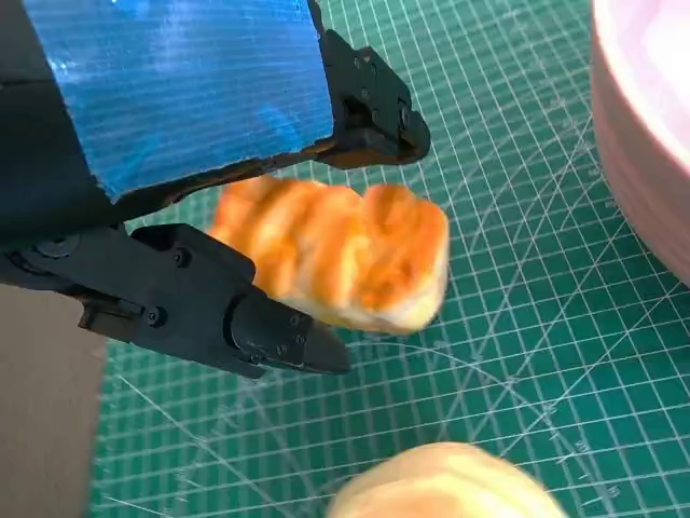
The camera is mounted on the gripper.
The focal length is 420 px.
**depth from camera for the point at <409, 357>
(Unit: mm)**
182 mm.

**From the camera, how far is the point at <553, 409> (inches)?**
6 in.

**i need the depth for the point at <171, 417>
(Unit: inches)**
8 in.

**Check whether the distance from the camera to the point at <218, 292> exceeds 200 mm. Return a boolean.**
False

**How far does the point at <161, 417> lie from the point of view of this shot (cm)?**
20 cm.

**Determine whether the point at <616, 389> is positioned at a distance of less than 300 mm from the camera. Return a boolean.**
True

